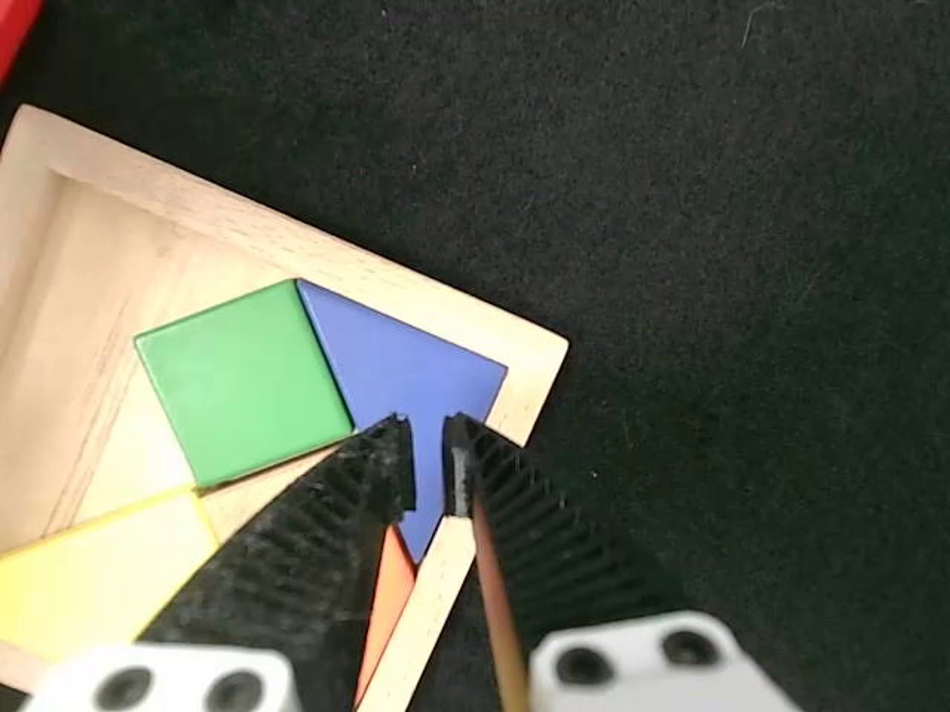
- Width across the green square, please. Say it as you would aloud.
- Thirty-six millimetres.
